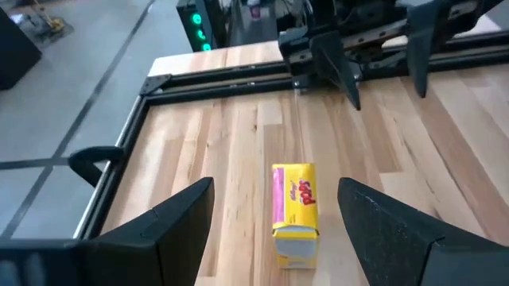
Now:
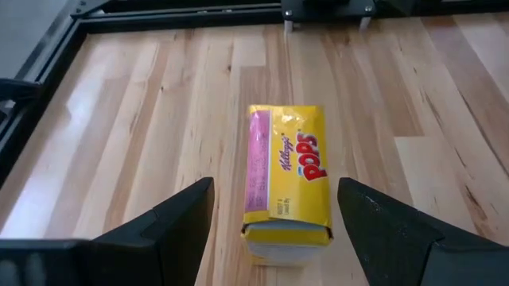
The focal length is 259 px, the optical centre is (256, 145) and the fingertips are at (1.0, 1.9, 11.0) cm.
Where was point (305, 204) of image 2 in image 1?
[303, 217]
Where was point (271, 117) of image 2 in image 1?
[285, 172]
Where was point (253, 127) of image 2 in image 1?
[275, 177]
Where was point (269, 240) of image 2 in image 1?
[286, 237]
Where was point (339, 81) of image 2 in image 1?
[338, 132]
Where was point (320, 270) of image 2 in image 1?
[327, 272]
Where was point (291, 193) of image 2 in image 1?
[296, 212]
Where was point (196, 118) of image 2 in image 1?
[234, 166]
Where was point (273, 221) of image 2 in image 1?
[288, 226]
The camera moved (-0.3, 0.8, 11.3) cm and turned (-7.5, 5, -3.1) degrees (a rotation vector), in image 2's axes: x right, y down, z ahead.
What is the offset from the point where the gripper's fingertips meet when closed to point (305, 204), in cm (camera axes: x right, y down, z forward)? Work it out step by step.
Same point in image 1: (303, 217)
Lens distortion: small
Corrected for the turn = (303, 217) rotated by (7.5, -5, 3.1) degrees = (276, 183)
Parallax in x = 276 - 305 = -29 px
Pixels from centre = 276 - 256 = 20 px
Depth = (focal length * move right - pixels from centre * move ahead) / parallax = (259 * (-0.3) - 20 * 11.3) / (-29) = (-77.7 - 226) / (-29) = -303.7 / (-29) = 10.5 cm
Right of the camera = (x - centre x) * depth / focal length = (305 - 256) * 10.5 / 259 = 2.0 cm
Down from the camera = (y - centre y) * depth / focal length = (204 - 145) * 10.5 / 259 = 2.4 cm
From the fingertips = (right, down, depth) - fingertips = (2.0, 2.4, 10.5) - (1.0, 1.9, 11.0) = (1.0, 0.5, -0.5) cm
Between the fingers? yes
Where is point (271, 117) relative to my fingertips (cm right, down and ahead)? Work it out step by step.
Same point in image 1: (285, 172)
Lens distortion: small
Corrected for the turn = (285, 172) rotated by (7.5, -5, 3.1) degrees = (262, 139)
Parallax in y = 139 - 117 = 22 px
Pixels from centre = 139 - 145 = -6 px
Depth = (focal length * move down - pixels from centre * move ahead) / parallax = (259 * 0.8 - (-6) * 11.3) / 22 = (207.2 - (-67.8)) / 22 = 275 / 22 = 12.5 cm
Right of the camera = (x - centre x) * depth / focal length = (271 - 256) * 12.5 / 259 = 0.7 cm
Down from the camera = (y - centre y) * depth / focal length = (117 - 145) * 12.5 / 259 = -1.4 cm
From the fingertips = (right, down, depth) - fingertips = (0.7, -1.4, 12.5) - (1.0, 1.9, 11.0) = (-0.3, -3.3, 1.5) cm
Between the fingers? no
